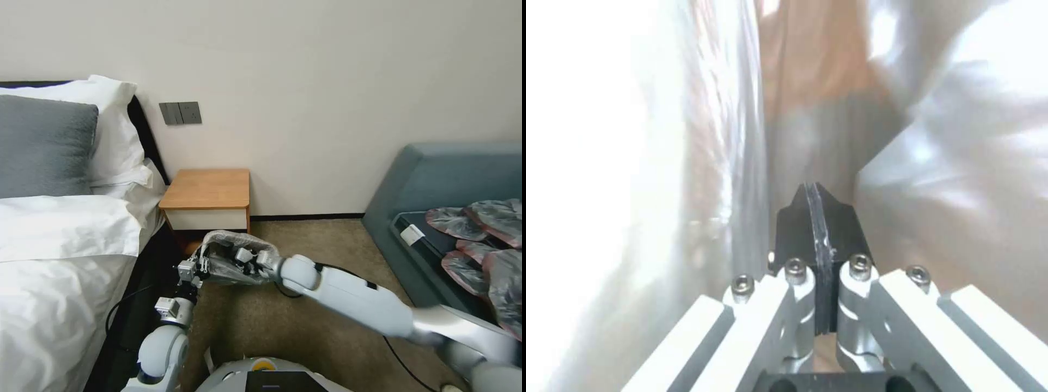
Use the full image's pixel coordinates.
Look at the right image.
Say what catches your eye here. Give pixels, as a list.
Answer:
- bag (705, 136)

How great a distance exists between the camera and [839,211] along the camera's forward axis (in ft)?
0.397

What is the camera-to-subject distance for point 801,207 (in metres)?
0.126
